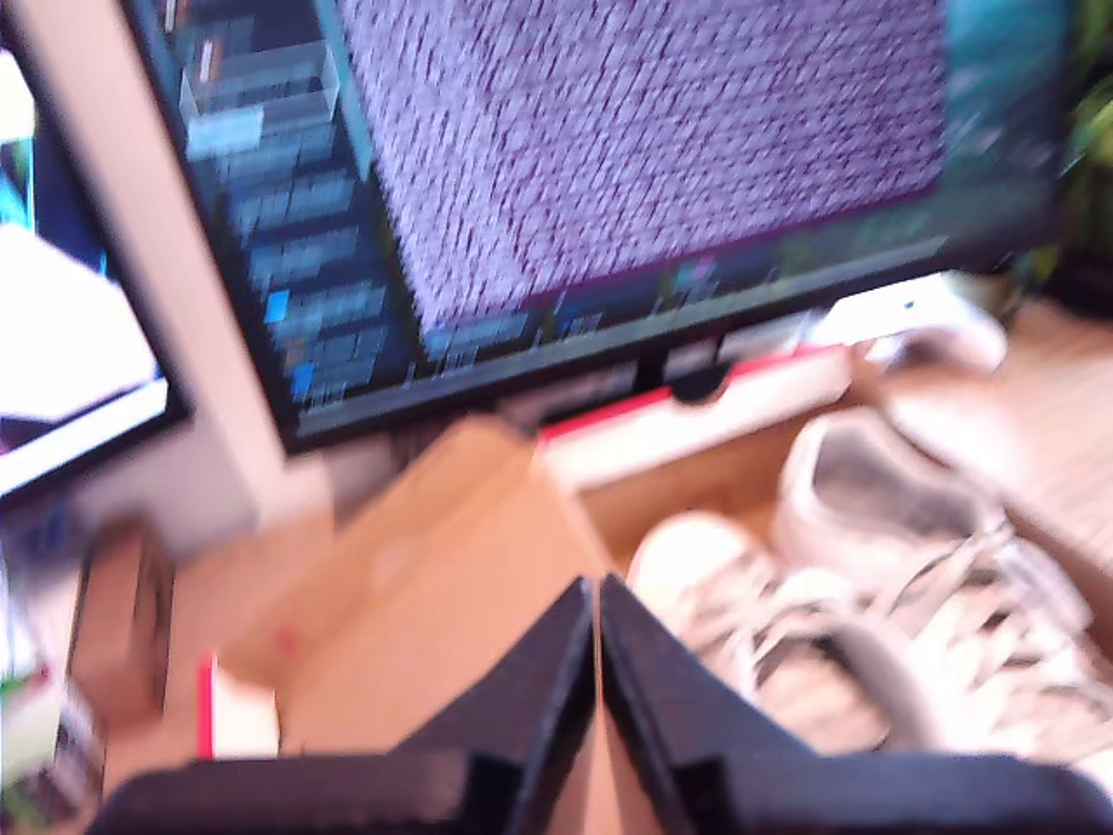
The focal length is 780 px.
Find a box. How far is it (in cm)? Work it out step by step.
Position in the image: (122, 644)
Edge pixels: (78, 620), (168, 630)
Size in the image = √((168 - 78)² + (630 - 620)²) = 91 px
Real size ≈ 5.7 cm
Depth = focal length × real size / size in the image = 780 × 5.7 / 91 = 48.9 cm
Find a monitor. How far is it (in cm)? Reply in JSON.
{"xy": [465, 204], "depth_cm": 43.8}
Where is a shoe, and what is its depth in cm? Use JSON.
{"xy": [821, 665], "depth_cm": 36.7}
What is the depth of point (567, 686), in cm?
9.5
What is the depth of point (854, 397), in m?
0.492
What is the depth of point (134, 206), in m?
0.460
